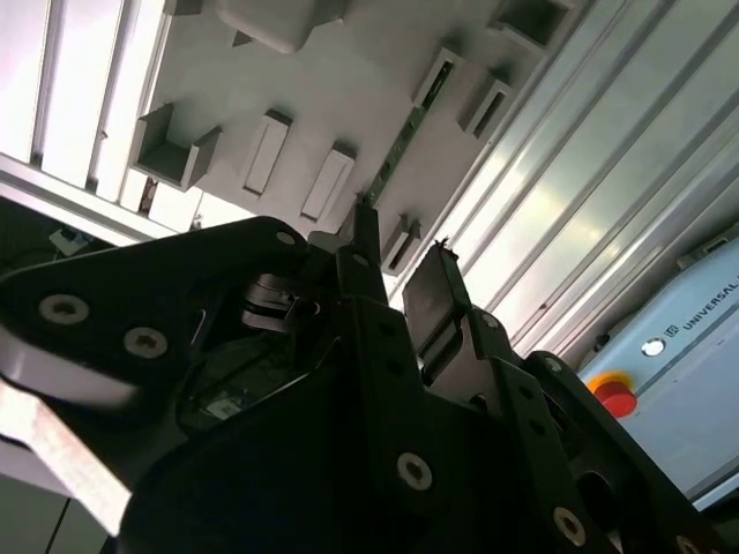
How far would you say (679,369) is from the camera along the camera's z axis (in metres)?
0.36

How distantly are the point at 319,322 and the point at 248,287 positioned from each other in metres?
0.02

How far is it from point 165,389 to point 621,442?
0.09 metres

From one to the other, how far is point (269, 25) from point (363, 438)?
0.14 m

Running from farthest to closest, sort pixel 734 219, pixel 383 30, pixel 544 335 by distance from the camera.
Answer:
pixel 544 335, pixel 734 219, pixel 383 30

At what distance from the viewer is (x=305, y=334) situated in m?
0.11

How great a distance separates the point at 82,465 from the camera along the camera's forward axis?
6.2 centimetres

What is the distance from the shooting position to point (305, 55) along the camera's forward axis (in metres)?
0.28

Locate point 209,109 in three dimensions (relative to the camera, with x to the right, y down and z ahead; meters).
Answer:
(-0.103, -0.108, 0.296)

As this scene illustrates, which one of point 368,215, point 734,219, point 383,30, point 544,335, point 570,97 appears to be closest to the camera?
point 368,215

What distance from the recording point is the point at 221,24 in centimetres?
26.9

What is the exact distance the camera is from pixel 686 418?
0.39 meters

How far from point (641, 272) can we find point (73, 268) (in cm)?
38.5

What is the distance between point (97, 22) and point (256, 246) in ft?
0.89

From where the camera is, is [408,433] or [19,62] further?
[19,62]

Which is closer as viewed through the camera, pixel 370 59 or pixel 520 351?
pixel 370 59

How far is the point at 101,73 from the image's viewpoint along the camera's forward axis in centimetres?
29.3

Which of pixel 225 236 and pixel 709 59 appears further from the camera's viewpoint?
pixel 709 59

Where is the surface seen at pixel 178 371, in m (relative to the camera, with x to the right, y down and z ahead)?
(-0.028, 0.014, 0.066)

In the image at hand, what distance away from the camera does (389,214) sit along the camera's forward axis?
330 mm

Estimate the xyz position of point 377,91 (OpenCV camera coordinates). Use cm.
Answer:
(0.6, -11.5, 28.7)

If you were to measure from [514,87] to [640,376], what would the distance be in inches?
9.68

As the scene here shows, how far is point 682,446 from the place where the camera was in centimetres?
41.1
